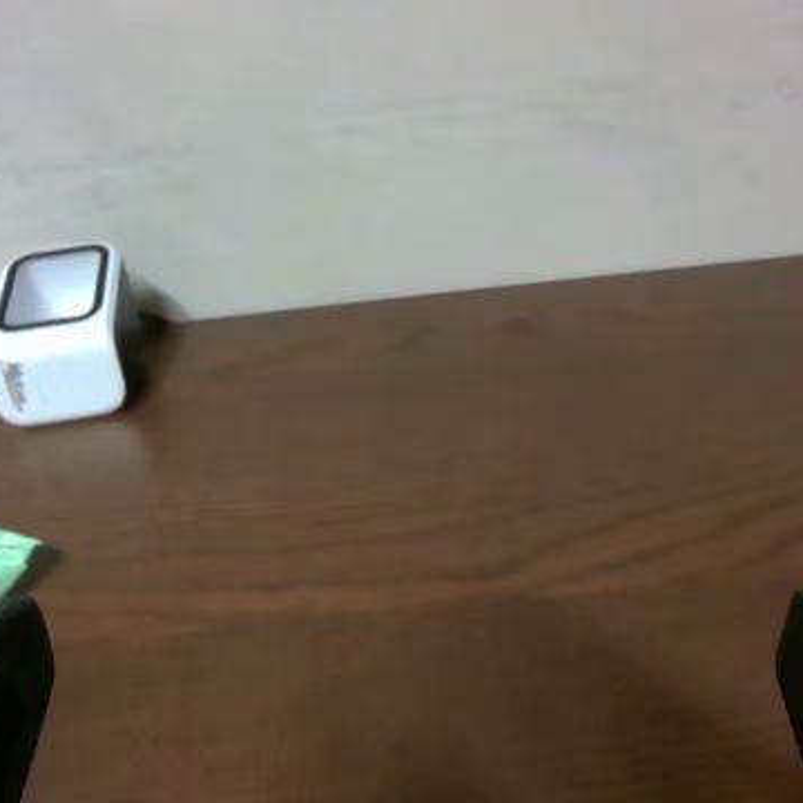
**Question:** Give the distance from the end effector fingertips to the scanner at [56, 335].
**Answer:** 17.2 inches

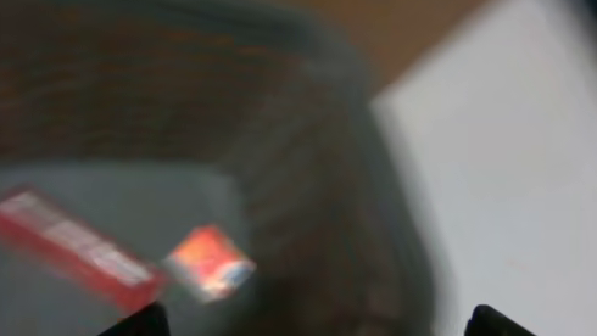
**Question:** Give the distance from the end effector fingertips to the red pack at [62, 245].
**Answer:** 15.2 inches

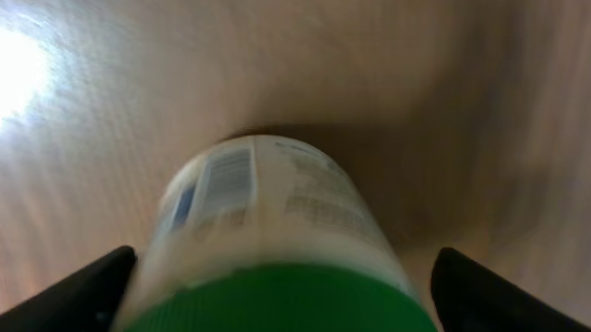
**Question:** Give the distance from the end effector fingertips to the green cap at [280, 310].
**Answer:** 1.6 inches

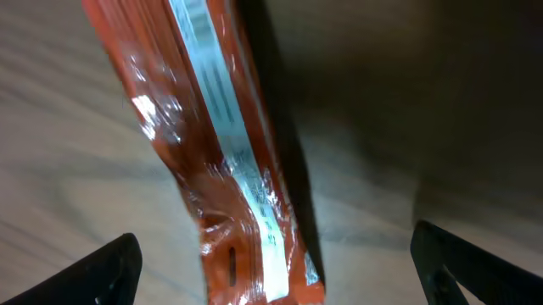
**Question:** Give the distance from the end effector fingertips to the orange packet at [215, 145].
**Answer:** 1.6 inches

